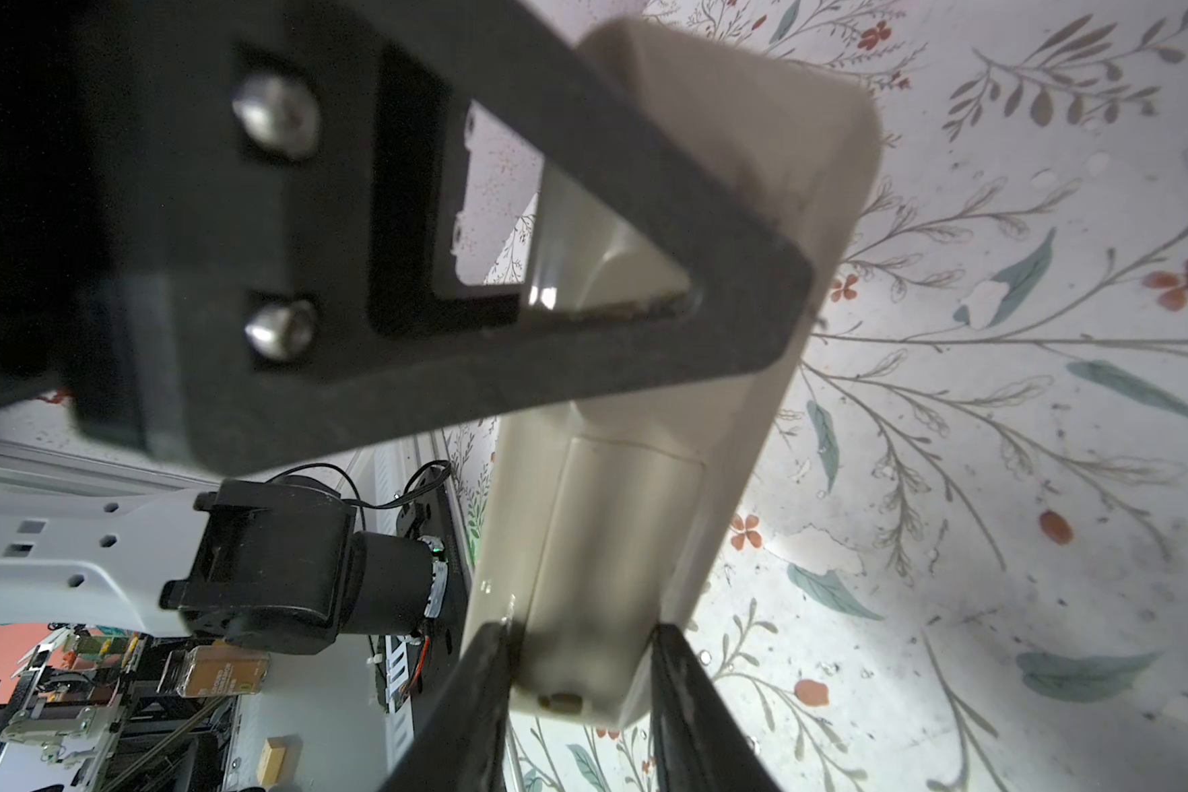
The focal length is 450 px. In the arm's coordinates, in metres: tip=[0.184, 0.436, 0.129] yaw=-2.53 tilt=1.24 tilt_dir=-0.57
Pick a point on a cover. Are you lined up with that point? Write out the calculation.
Cover: at (610, 545)
Where the gripper would land, going straight down: (575, 649)
Offset right in the image ~ 0.023 m
Offset up in the image ~ 0.013 m
Image right, in the arm's axes = (cos(yaw), sin(yaw)) = (cos(-2.53), sin(-2.53)) = (-0.819, -0.574)
Image up, in the arm's axes = (-sin(yaw), cos(yaw)) = (0.574, -0.819)
Move = offset right * image right + offset up * image up = 0.023 * (-0.819, -0.574) + 0.013 * (0.574, -0.819) = (-0.011, -0.024) m
Goal = tip + move = (0.184, 0.436) + (-0.011, -0.024) = (0.173, 0.412) m
Length of the move = sqrt((-0.011)**2 + (-0.024)**2) = 0.026 m
Lined up (within 0.02 m)? 0.026 >= 0.02, so no
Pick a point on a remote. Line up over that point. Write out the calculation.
Remote: at (792, 138)
Where the gripper would land, going straight down: (575, 649)
Offset right in the image ~ 0.075 m
Offset up in the image ~ 0.048 m
Image right, in the arm's axes = (cos(yaw), sin(yaw)) = (cos(-2.53), sin(-2.53)) = (-0.819, -0.574)
Image up, in the arm's axes = (-sin(yaw), cos(yaw)) = (0.574, -0.819)
Move = offset right * image right + offset up * image up = 0.075 * (-0.819, -0.574) + 0.048 * (0.574, -0.819) = (-0.034, -0.082) m
Goal = tip + move = (0.184, 0.436) + (-0.034, -0.082) = (0.150, 0.354) m
Length of the move = sqrt((-0.034)**2 + (-0.082)**2) = 0.089 m
Lined up already (within 0.02 m)? 0.089 >= 0.02, so no
